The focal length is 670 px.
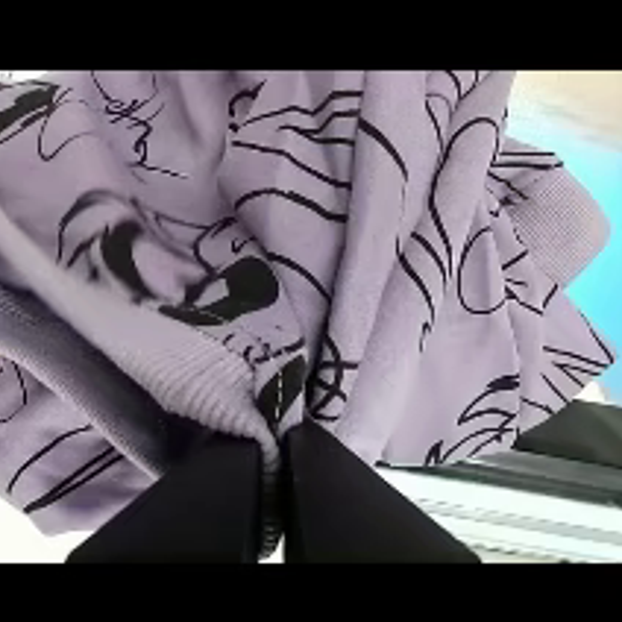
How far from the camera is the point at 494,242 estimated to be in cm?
32.5

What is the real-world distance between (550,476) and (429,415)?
116mm

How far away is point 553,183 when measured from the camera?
34.6 cm

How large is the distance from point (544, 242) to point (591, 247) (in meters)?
0.029

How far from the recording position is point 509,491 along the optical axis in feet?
1.309

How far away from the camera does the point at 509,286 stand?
0.330 metres

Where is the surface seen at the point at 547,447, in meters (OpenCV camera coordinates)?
(0.136, 0.079, 0.395)

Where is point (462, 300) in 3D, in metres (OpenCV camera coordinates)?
(0.071, -0.005, 0.322)

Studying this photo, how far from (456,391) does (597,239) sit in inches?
4.43

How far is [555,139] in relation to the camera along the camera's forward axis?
356mm

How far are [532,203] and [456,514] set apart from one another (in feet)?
0.604

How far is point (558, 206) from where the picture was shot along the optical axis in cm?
34.9

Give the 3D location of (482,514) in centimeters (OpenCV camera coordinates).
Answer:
(10.2, 12.2, 40.1)

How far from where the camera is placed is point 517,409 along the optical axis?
1.119ft

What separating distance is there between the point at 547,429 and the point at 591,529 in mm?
70

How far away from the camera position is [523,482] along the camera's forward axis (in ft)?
1.307

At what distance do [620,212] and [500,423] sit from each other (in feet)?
0.419

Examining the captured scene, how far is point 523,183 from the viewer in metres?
0.346
